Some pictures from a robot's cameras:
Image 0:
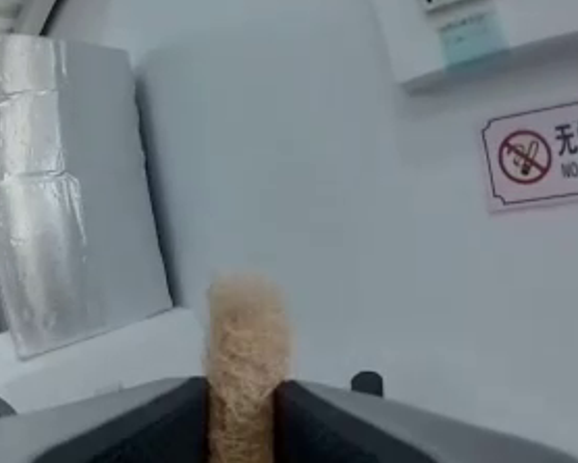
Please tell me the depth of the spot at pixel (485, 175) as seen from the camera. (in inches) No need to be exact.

15 inches

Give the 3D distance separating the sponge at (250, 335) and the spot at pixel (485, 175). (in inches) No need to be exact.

15 inches

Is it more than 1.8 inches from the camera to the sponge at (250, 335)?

yep

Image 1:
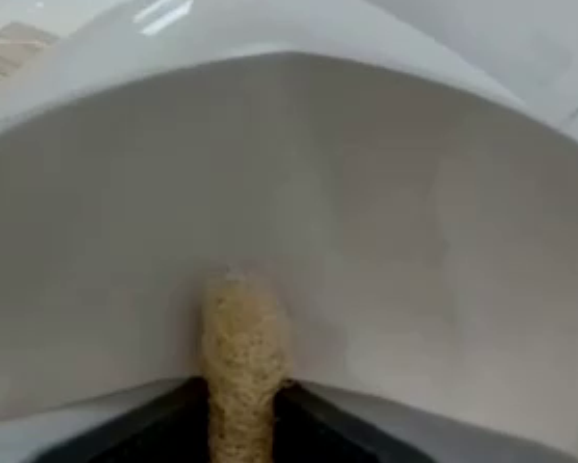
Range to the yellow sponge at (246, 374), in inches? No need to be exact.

4 inches

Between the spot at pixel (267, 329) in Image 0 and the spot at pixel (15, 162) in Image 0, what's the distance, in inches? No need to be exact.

26 inches

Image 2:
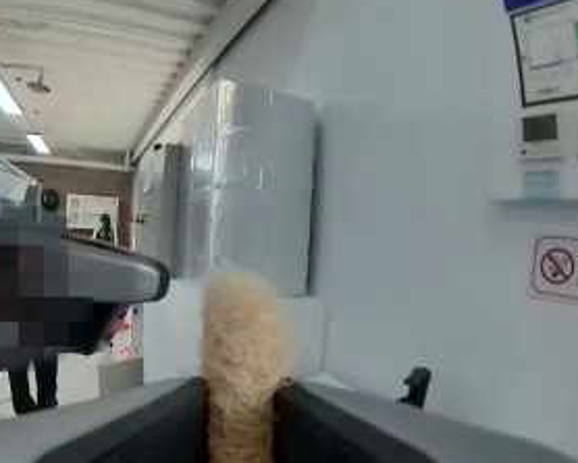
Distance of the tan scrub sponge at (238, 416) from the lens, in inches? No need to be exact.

4 inches

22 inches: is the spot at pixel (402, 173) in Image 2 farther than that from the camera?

yep

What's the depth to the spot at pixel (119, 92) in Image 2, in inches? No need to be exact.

120 inches

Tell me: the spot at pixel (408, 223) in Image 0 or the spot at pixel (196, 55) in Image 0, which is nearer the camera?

the spot at pixel (408, 223) in Image 0

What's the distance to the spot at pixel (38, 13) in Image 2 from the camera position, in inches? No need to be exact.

59 inches

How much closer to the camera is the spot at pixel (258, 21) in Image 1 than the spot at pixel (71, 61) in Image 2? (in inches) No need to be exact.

81 inches

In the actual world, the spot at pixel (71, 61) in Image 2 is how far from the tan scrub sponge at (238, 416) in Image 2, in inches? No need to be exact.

132 inches

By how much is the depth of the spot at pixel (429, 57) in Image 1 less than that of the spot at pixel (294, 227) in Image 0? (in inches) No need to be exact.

11 inches

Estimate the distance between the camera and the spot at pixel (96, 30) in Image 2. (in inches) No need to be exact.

72 inches

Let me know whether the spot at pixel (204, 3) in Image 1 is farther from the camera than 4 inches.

yep

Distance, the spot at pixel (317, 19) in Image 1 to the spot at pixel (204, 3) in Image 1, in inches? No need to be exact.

4 inches

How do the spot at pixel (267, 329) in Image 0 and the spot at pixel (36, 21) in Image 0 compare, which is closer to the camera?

the spot at pixel (267, 329) in Image 0

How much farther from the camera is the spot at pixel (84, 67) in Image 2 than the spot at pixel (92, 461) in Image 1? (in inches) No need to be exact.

92 inches

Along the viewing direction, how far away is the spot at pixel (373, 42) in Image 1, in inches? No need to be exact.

9 inches

